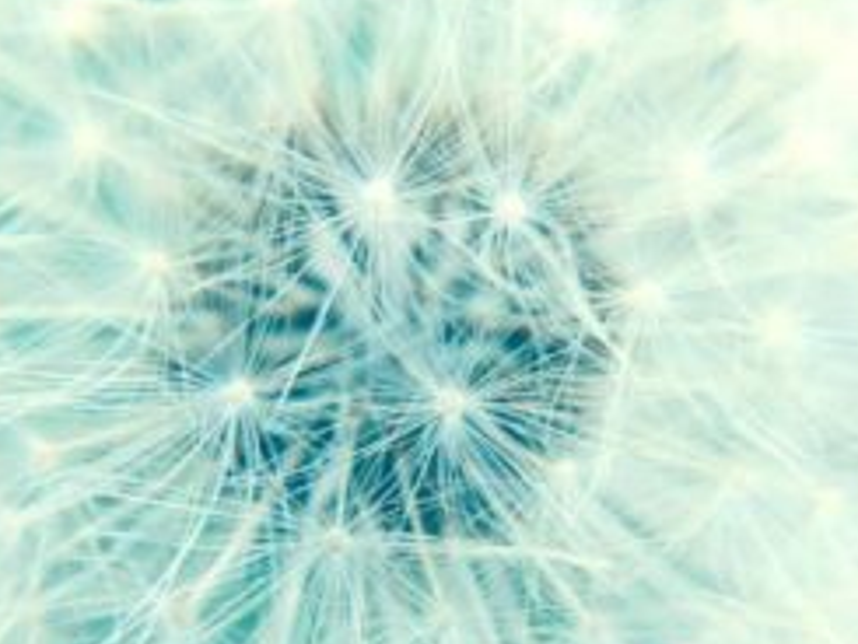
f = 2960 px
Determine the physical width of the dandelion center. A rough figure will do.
14 mm.
